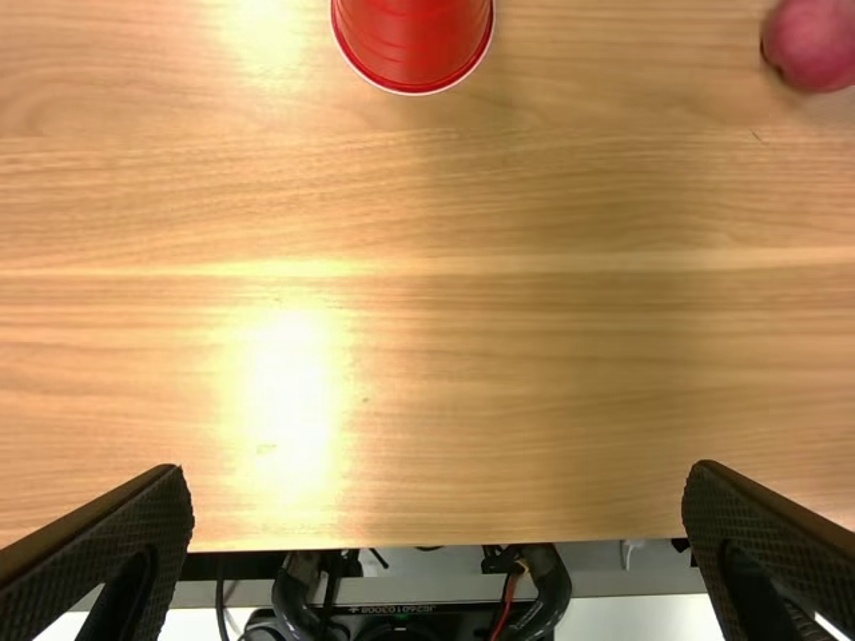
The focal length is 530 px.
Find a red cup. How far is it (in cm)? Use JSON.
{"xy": [408, 46], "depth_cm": 26.5}
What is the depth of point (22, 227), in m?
0.31
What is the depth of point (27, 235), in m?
0.31
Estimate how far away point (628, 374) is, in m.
0.33
